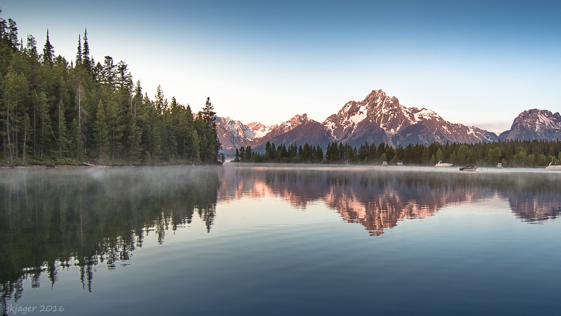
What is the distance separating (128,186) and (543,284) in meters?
55.8

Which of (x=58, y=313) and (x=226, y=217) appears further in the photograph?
(x=226, y=217)

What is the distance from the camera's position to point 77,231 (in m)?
24.1

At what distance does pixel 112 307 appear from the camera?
12.3 metres

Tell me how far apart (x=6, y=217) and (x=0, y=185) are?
33.1m

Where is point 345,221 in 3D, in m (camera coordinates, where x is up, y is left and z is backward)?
(-5.20, -5.34, -30.70)

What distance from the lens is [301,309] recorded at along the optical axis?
40.5 ft

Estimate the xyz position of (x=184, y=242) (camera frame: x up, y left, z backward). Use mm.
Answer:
(-4999, 5664, -22031)

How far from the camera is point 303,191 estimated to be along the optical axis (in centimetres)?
5844

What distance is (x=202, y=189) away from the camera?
5984cm

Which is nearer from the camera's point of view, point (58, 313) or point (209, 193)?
point (58, 313)

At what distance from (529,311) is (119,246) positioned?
1909 centimetres

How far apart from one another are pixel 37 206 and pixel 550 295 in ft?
127

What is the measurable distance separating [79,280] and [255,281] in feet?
23.2

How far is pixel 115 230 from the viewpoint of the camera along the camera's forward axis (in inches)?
979

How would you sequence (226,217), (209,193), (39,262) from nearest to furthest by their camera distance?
(39,262) < (226,217) < (209,193)

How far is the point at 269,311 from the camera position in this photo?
12148 millimetres

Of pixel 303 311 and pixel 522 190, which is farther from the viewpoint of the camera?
pixel 522 190

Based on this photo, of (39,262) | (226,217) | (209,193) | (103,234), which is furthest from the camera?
(209,193)

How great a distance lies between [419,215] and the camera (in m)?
34.2

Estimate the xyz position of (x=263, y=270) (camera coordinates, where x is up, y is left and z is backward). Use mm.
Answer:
(-5008, 773, -16562)

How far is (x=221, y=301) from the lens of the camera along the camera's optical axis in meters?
13.0

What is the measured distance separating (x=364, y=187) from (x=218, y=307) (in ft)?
192
